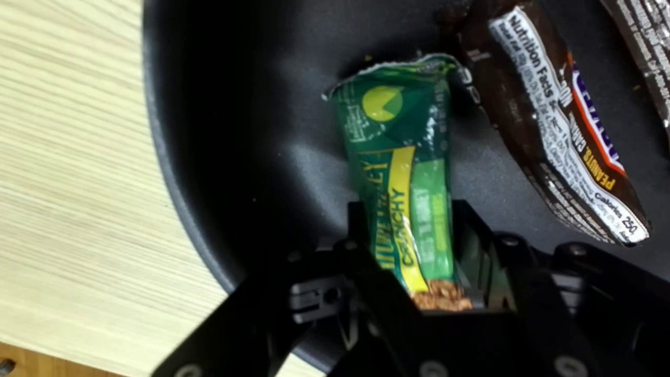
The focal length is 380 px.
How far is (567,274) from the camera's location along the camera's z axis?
0.373 feet

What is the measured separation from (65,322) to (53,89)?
0.18 meters

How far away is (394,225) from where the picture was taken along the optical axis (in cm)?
14.6

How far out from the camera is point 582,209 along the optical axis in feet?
0.49

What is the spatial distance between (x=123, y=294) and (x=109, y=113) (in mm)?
130

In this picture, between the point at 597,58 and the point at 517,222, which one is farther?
the point at 517,222

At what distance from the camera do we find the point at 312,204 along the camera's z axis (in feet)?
0.62

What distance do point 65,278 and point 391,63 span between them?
0.810ft

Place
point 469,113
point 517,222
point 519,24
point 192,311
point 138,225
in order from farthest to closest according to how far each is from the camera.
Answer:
point 192,311, point 138,225, point 517,222, point 469,113, point 519,24

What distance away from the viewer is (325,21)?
148 mm

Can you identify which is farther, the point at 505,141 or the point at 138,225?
the point at 138,225

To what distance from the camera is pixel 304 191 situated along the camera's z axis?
186mm

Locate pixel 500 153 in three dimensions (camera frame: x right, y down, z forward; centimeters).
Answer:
(7.3, -1.4, 17.3)

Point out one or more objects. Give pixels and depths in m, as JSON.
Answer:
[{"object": "dark brown wrapped candy bar", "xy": [555, 126], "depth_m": 0.139}, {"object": "shiny green-and-yellow wrapped granola bar", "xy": [394, 130], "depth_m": 0.135}]

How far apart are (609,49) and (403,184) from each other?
95 millimetres

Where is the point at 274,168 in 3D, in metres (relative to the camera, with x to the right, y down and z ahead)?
(-0.029, -0.007, 0.175)

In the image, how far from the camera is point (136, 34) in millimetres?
160

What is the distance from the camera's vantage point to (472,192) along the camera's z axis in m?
0.18
